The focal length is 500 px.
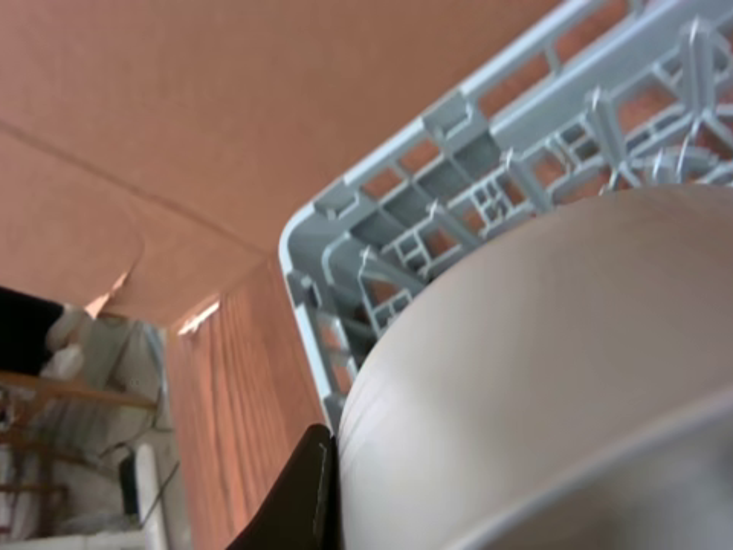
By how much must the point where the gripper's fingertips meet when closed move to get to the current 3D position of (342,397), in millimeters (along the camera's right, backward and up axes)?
(-9, -207, -41)

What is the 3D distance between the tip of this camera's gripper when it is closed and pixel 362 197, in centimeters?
27.3

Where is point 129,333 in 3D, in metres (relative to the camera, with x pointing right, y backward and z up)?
(-1.004, -2.043, -0.249)

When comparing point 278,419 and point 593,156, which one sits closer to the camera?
point 593,156

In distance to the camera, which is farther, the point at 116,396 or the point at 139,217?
the point at 116,396

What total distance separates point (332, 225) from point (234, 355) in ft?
0.681

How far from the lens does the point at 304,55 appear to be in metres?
0.349

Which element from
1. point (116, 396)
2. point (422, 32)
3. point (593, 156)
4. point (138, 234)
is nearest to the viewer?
point (593, 156)

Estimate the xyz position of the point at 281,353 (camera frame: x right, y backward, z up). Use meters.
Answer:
(-0.080, -0.465, -0.074)

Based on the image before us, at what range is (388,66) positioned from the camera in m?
0.384

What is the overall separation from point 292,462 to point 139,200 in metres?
0.365

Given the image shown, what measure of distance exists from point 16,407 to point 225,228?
1808 mm

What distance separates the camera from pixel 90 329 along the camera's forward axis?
1965 mm

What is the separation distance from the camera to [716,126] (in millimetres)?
302

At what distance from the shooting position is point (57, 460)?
6.886 ft

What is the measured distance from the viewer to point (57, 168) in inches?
13.29

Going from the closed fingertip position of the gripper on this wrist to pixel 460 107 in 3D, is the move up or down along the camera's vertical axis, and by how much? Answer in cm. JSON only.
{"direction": "up", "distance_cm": 14.0}

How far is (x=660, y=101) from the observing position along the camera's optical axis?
332 millimetres

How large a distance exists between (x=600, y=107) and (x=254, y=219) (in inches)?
11.58

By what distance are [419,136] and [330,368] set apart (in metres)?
0.158

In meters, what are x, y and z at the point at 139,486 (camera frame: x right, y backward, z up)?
(-0.833, -1.768, -0.777)

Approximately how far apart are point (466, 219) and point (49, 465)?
2.450 metres

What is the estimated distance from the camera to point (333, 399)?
29.8 centimetres

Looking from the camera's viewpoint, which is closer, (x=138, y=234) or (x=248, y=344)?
(x=138, y=234)

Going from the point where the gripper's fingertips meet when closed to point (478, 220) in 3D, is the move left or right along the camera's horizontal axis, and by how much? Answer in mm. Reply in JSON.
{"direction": "right", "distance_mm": 89}

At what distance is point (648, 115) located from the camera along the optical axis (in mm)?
333

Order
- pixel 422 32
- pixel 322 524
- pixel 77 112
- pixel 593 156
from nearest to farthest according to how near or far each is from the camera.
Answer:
pixel 322 524 < pixel 77 112 < pixel 593 156 < pixel 422 32
